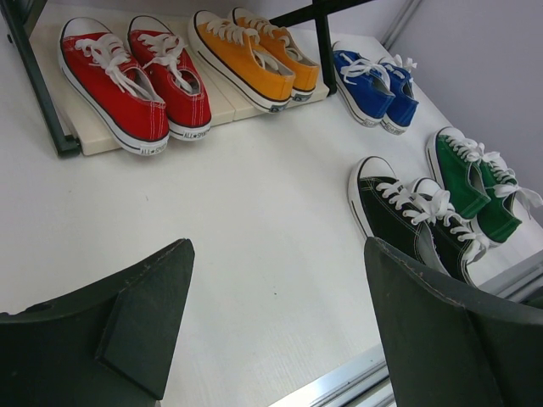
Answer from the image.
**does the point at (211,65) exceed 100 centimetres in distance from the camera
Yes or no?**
No

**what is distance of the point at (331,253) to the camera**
The depth of the point at (331,253) is 46.8 centimetres.

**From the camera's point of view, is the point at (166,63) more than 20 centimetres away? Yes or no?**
Yes

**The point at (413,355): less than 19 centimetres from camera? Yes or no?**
Yes

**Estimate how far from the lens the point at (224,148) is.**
Relative to the camera, the point at (224,148) sits at a depth of 50.9 centimetres.

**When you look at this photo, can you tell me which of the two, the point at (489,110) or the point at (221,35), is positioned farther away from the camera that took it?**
Ranking the point at (489,110) and the point at (221,35) by depth, the farther comes out as the point at (489,110).

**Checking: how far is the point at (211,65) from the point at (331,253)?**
A string stretched from the point at (211,65) to the point at (331,253) would measure 37.0 centimetres.

